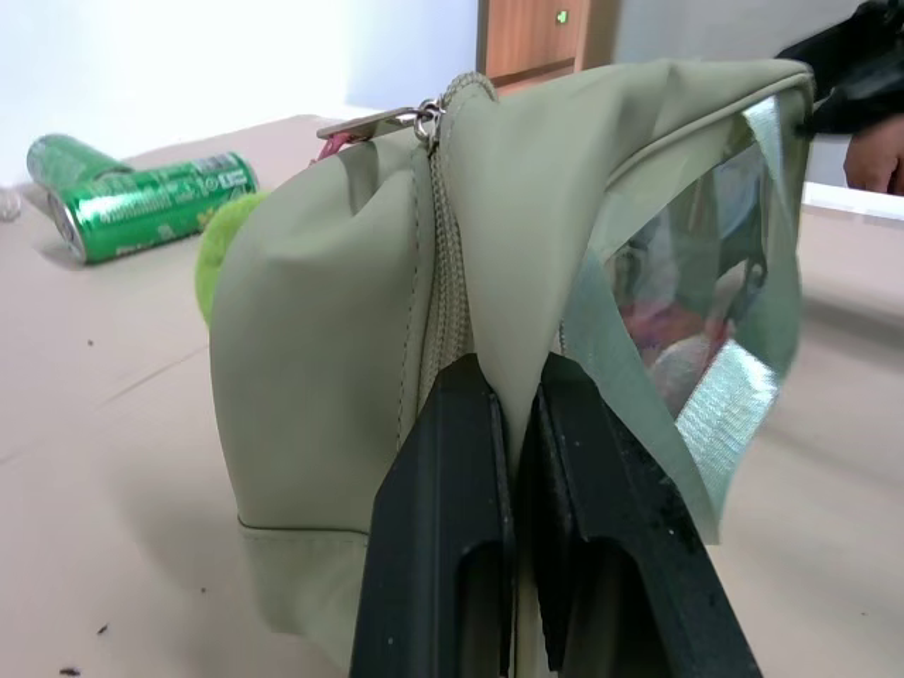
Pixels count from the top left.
Q: Measure the width of the green can located at (117, 215) from the image.
[A] 35.8 centimeters
[B] 19.0 centimeters
[C] 10.1 centimeters
[D] 5.3 centimeters
A: [D] 5.3 centimeters
Q: how long is the green can located at (117, 215) actually, not in the image
[A] 5.2 centimeters
[B] 14.4 centimeters
[C] 8.6 centimeters
[D] 23.9 centimeters
A: [B] 14.4 centimeters
Q: Find the depth of the green can located at (117, 215).
[A] 132.8 centimeters
[B] 71.5 centimeters
[C] 20.7 centimeters
[D] 38.5 centimeters
A: [D] 38.5 centimeters
